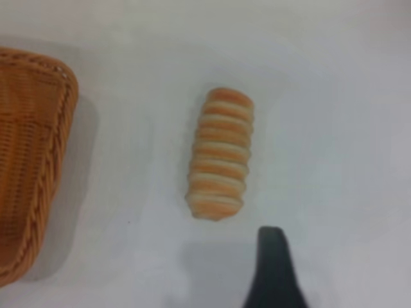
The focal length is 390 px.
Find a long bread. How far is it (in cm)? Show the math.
Location: (220, 154)
Endpoints: (211, 219), (230, 89)
Size in the image = √((230 − 211)² + (219 − 89)²) = 131 px
Physical size ≈ 14.2 cm
Distance from the camera = focal length × physical size ÷ size in the image = 390 × 14.2 ÷ 131 = 42.3 cm
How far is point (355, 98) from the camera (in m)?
0.48
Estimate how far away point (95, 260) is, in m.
0.39
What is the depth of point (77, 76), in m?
0.45
